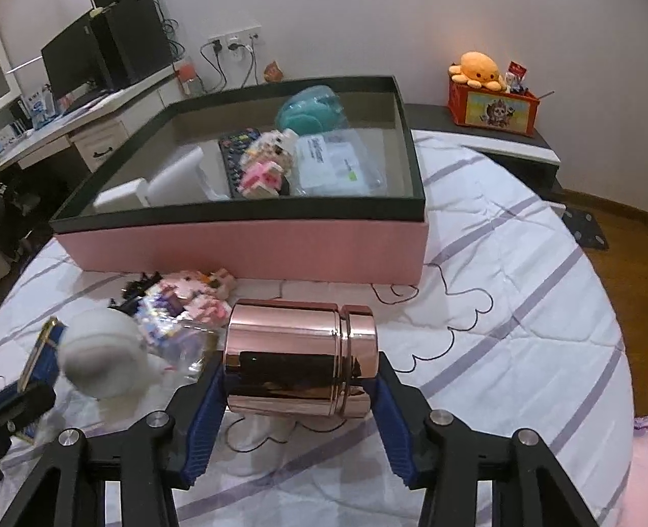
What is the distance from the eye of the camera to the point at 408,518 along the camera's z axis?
0.309ft

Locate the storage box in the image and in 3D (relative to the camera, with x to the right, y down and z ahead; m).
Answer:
[251,248], at (-0.040, -0.009, 0.172)

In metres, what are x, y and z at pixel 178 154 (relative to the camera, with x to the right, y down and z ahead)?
(-0.175, -0.136, 0.338)

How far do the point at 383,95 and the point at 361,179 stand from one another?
0.172 m

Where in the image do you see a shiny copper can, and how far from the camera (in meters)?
(299, 357), 0.098 meters

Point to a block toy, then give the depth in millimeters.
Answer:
(196,296), 164 millimeters

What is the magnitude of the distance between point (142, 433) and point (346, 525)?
0.304ft

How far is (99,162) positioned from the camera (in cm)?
94.4

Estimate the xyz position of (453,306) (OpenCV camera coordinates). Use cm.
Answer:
(7.3, 2.3, 16.4)

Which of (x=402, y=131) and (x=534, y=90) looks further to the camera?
(x=534, y=90)

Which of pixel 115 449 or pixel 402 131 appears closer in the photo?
pixel 115 449

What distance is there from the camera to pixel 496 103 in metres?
0.886

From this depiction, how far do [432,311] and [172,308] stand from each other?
0.477 ft

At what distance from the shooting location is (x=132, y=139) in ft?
0.913

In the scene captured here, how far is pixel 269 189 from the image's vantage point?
7.71 inches

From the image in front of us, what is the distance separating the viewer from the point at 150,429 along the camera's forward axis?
6.3cm

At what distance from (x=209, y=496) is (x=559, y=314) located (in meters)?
0.213

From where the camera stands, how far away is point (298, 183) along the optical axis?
0.198m

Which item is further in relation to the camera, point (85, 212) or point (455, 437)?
point (85, 212)

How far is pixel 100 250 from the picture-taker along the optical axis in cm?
19.7
